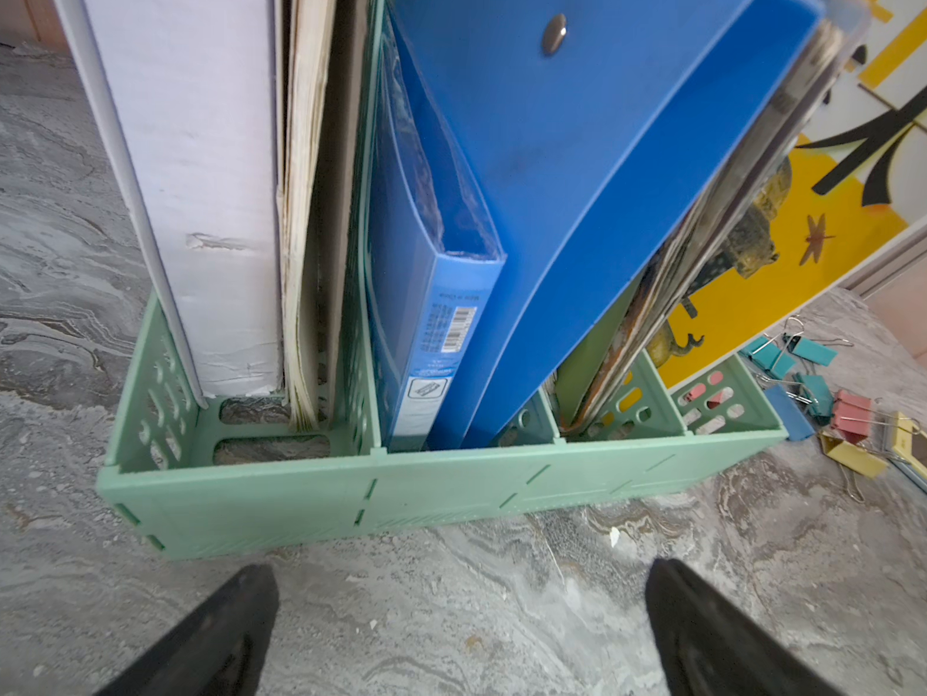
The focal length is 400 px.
> How do I reposition the tool tip sideways and up or down so it's aimed at the blue folder at (598,133)?
A) right: 1.1 inches, up: 3.5 inches
B) right: 1.1 inches, down: 3.5 inches
C) left: 1.1 inches, down: 3.5 inches
D) left: 1.1 inches, up: 3.5 inches
A
> If the gripper moves 0.7 inches in the direction it points, is it still short of the blue folder at (598,133), or not?
A) Yes
B) No
A
